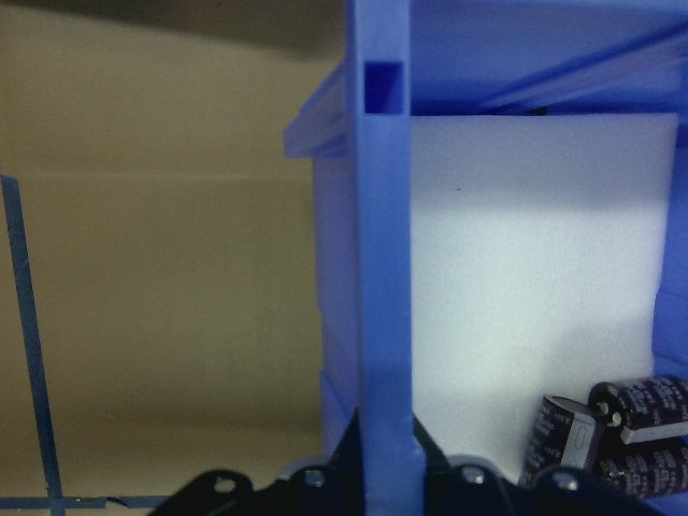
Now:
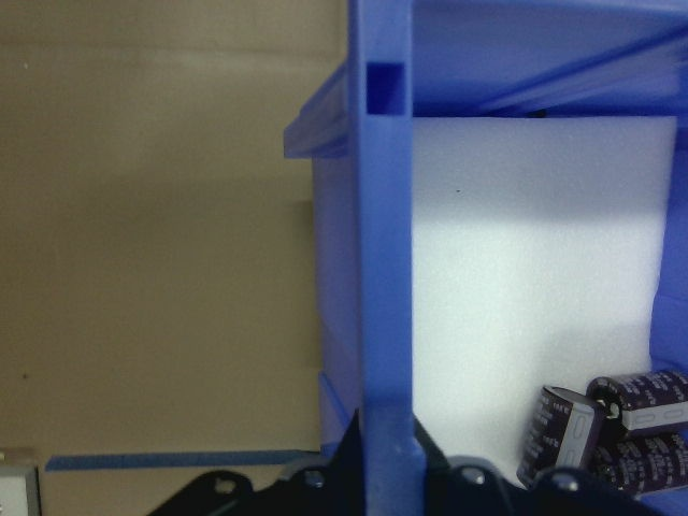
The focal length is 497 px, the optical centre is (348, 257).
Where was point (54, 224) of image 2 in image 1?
out of view
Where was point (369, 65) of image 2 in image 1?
moved
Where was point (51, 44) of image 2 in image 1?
out of view
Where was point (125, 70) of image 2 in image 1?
out of view
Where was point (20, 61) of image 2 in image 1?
out of view
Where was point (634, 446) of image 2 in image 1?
moved
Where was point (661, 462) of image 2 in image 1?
moved
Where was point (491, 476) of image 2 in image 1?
on the gripper
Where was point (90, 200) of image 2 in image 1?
out of view
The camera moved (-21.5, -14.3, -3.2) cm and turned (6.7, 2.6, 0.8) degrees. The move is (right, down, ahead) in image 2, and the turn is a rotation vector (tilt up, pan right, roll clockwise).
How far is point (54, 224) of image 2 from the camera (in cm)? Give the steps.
Same point in image 1: out of view, so can't triangulate
Depth by eye: about 28.6 cm
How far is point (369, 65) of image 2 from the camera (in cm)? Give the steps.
Same point in image 1: it moved, so can't triangulate
Depth by eye: about 9.4 cm
